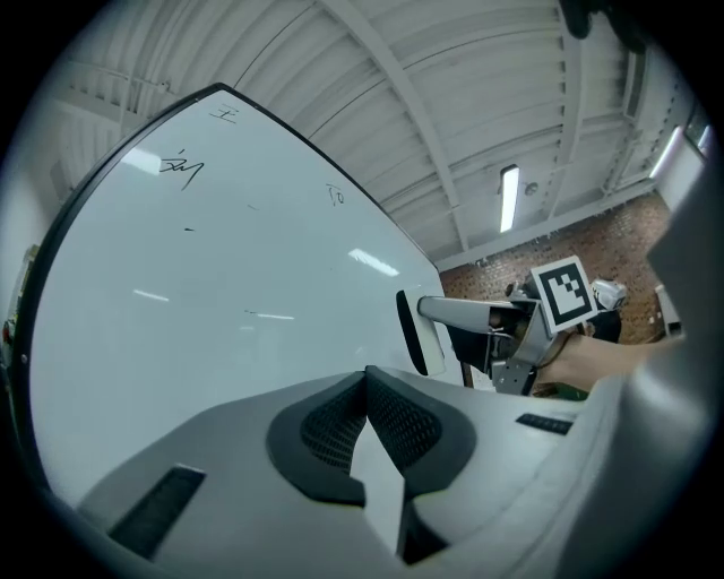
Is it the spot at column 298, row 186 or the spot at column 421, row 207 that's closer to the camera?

spot at column 298, row 186

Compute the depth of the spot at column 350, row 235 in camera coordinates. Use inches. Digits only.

12.4

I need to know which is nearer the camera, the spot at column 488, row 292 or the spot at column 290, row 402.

spot at column 290, row 402

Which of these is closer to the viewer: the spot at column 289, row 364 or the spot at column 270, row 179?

spot at column 289, row 364

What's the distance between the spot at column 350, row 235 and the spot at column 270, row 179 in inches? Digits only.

6.5

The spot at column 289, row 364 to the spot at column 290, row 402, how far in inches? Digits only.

3.8

